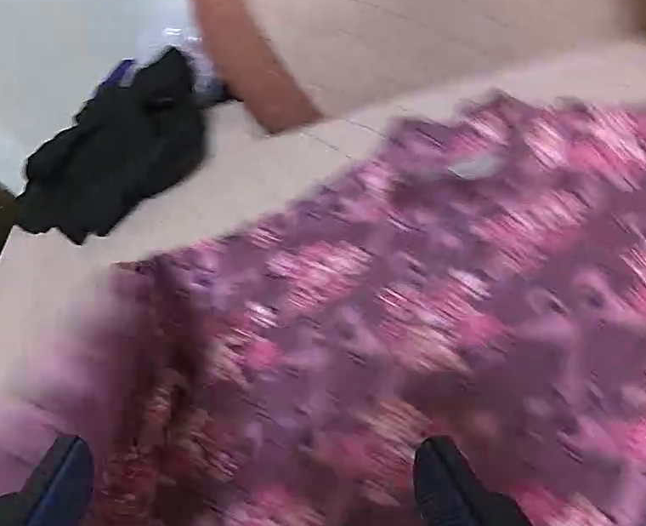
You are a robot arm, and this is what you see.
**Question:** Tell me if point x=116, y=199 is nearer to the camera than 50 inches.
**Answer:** yes

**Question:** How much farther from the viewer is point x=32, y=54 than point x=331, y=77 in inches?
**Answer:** roughly 15.1 inches

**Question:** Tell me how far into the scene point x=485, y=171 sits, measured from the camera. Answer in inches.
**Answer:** roughly 11.8 inches

